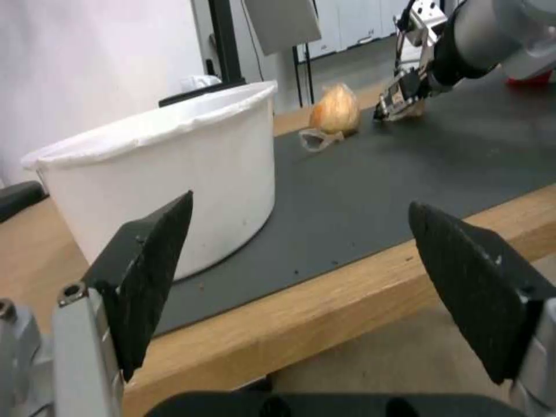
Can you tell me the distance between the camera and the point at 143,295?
87 mm

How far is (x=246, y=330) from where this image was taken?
17.9 centimetres

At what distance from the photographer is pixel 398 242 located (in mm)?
211

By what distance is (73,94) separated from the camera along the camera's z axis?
0.692m

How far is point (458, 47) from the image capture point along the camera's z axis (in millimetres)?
309

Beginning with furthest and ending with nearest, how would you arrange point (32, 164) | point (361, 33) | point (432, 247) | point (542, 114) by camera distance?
1. point (361, 33)
2. point (542, 114)
3. point (32, 164)
4. point (432, 247)

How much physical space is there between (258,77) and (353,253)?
284.9 cm

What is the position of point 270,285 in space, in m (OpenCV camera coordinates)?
(-0.005, 0.041, 0.203)

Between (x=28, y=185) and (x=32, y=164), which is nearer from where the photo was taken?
(x=32, y=164)

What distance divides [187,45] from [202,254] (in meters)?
0.624

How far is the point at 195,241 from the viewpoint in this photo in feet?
0.707

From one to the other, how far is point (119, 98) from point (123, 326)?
0.771 m

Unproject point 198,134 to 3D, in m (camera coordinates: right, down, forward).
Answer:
(-0.052, -0.037, 0.187)

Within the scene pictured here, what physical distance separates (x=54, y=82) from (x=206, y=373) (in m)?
0.774

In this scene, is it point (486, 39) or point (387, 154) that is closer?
point (486, 39)

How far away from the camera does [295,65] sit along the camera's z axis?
2.676 m

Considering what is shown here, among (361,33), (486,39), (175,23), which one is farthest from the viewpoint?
(361,33)

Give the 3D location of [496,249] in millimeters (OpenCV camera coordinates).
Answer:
(66, 9, 85)

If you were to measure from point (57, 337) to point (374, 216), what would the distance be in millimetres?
229

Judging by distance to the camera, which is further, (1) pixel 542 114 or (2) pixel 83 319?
(1) pixel 542 114

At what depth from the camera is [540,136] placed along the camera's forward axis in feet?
0.997

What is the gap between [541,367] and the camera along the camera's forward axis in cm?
6.9

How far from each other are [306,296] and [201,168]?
98 mm
